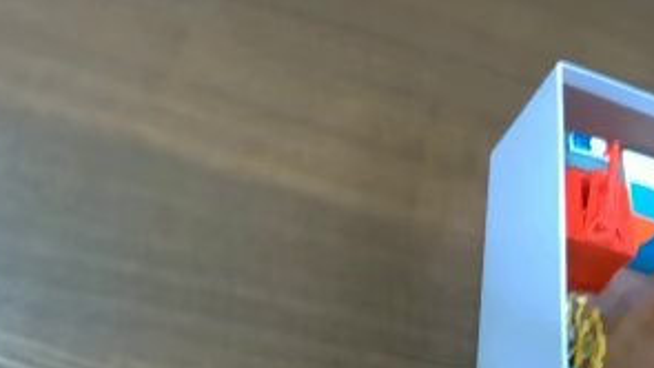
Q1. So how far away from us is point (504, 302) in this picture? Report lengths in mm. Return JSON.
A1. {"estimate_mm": 367}

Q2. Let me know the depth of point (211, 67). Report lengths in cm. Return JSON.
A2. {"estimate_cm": 44.8}

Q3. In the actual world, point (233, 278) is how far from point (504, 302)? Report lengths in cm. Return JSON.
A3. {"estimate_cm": 13.9}

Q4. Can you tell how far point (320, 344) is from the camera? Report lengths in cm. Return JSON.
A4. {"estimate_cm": 36.3}

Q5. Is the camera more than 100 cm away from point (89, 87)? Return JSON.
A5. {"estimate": false}

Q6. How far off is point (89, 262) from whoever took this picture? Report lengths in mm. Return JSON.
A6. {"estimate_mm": 357}

